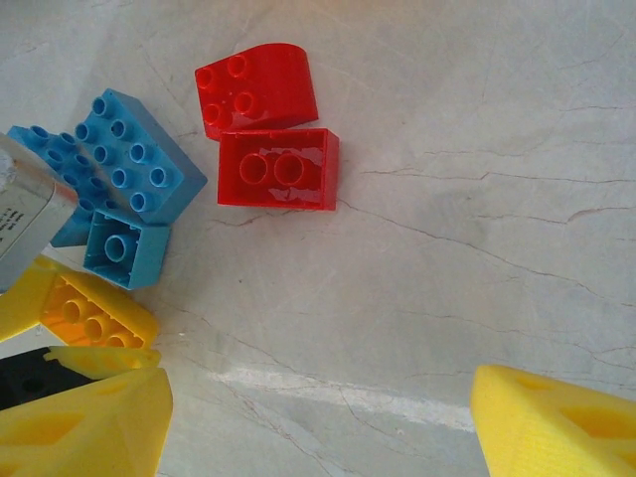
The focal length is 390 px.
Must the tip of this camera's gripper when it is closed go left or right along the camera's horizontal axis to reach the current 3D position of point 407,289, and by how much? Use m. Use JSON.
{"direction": "right", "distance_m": 0.039}

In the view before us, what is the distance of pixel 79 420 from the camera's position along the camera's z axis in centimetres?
6.8

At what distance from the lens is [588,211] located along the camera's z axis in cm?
14.4

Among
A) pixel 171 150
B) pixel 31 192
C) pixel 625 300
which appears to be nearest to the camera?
pixel 31 192

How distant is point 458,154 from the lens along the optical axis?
0.158 m

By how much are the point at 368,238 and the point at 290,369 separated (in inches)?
2.87

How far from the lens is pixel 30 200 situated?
0.388ft

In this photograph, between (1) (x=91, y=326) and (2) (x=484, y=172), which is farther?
(1) (x=91, y=326)

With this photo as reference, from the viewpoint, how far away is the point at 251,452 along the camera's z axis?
0.196m

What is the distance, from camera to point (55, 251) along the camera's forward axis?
23.1 cm

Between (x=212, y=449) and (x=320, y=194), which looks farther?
(x=212, y=449)

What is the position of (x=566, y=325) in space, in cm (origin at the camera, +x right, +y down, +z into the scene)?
(9.7, 3.3, 14.9)

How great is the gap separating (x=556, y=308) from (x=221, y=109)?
0.157 metres

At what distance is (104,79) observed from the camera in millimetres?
213

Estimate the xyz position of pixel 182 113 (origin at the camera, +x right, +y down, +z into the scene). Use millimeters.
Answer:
(-67, -64, 198)

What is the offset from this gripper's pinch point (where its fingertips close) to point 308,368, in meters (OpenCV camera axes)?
(-0.004, 0.025, 0.091)

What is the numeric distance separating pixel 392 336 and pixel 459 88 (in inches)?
4.20

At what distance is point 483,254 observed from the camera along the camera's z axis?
15.7 centimetres

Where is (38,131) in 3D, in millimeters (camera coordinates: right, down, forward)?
(-143, -56, 201)

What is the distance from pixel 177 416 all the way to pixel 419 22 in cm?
22.5

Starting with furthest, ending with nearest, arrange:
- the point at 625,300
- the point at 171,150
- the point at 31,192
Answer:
the point at 171,150, the point at 625,300, the point at 31,192

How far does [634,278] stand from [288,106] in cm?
14.7

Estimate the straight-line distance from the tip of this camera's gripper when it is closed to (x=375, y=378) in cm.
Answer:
8.9

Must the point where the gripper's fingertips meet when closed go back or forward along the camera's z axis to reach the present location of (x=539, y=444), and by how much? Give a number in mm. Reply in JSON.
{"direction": "back", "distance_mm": 26}

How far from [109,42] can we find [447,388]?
0.799 ft

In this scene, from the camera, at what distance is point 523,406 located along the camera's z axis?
71 millimetres
